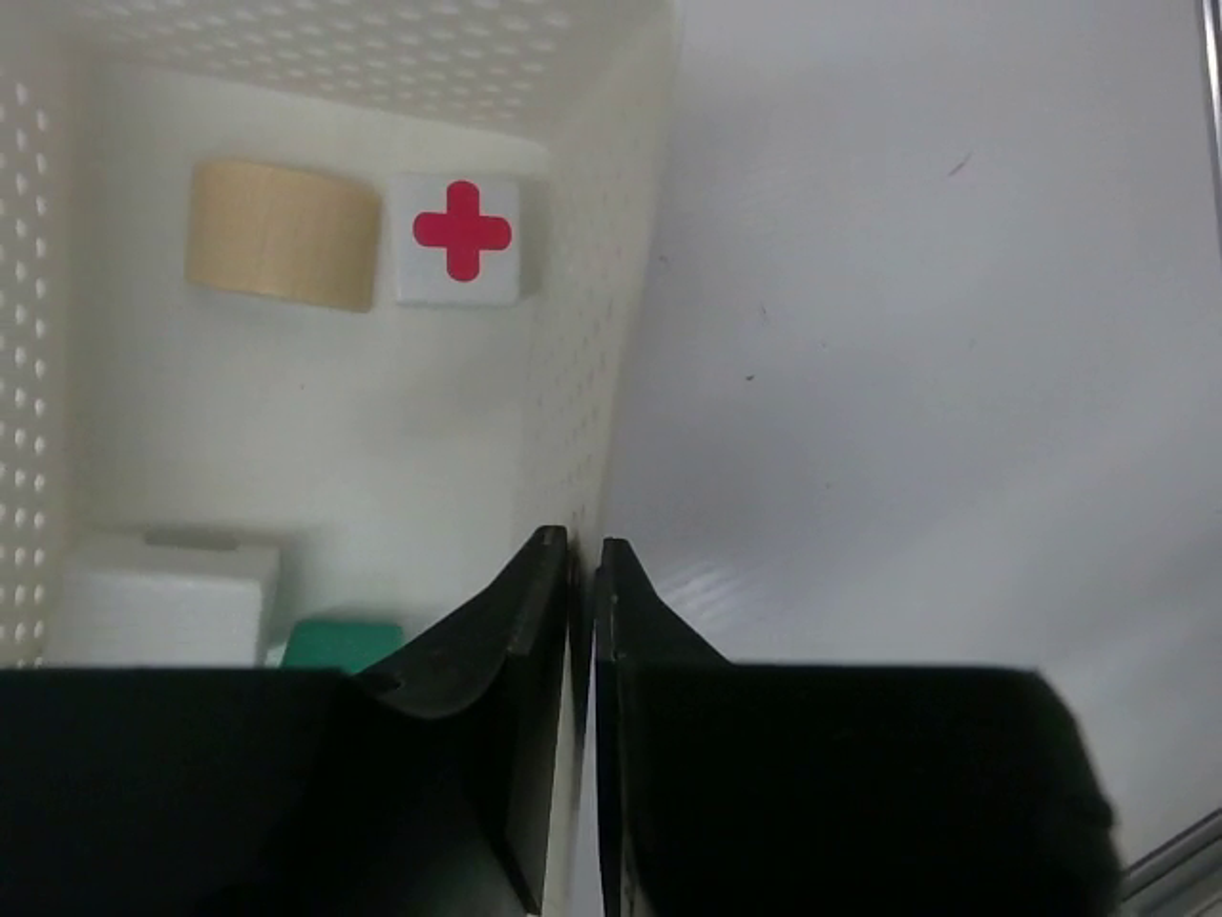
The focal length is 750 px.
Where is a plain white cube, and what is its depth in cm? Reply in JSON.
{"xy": [149, 600], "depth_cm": 19.0}
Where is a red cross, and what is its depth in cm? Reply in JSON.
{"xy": [455, 230], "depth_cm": 19.5}
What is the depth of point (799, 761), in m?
0.031
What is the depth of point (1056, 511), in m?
0.286
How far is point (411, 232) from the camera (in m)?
0.192
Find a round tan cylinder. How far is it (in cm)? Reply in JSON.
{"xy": [287, 234], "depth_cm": 18.0}
